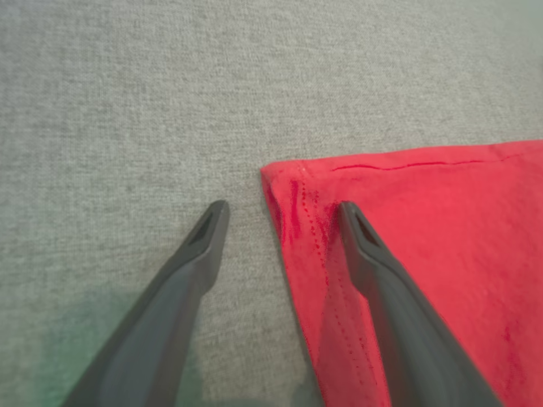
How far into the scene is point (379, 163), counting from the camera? That's 11.0 cm.
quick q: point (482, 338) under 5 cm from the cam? No.
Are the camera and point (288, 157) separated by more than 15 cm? No.
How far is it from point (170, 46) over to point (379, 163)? The distance is about 9.0 cm.
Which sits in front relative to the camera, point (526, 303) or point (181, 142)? The nearer one is point (181, 142).
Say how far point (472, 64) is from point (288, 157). I get 13.3 cm.
